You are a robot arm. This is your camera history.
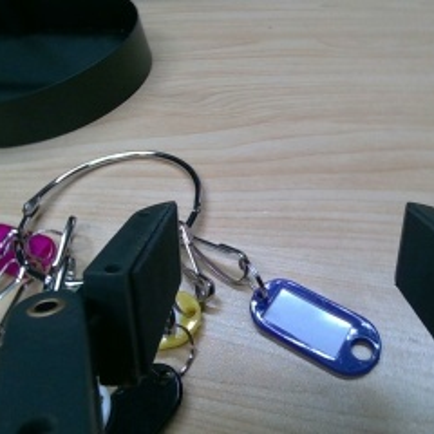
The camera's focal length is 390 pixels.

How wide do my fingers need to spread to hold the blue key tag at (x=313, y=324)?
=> 2.1 centimeters.
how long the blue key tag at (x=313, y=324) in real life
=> 4.7 centimeters.
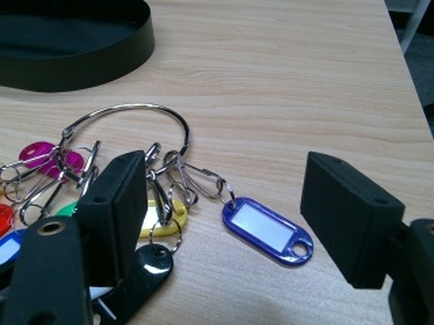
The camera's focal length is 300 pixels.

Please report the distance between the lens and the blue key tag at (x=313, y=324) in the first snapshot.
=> 13.5 centimeters.
